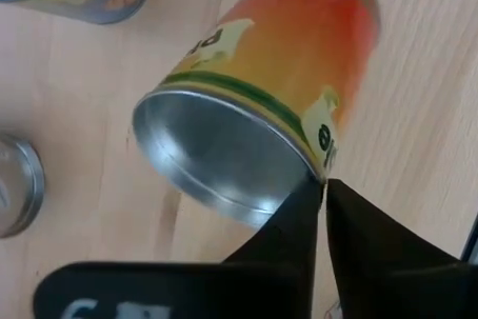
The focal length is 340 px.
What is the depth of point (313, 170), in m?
0.096
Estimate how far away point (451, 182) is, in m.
0.224
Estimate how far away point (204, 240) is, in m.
0.219
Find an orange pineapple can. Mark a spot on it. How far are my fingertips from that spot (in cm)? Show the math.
Where the fingertips would meet: at (319, 192), depth ≈ 11.0 cm
Orange pineapple can: at (255, 91), depth ≈ 9.1 cm
Forward = object depth - fingertip depth = 9.1 - 11.0 = -1.9 cm
Right of the fingertips ≈ -1.9 cm
Down from the fingertips ≈ -3.0 cm
Total distance = √(forward² + right² + down²) = √((-1.9)² + (-1.9)² + (-3.0)²) = 4.0 cm
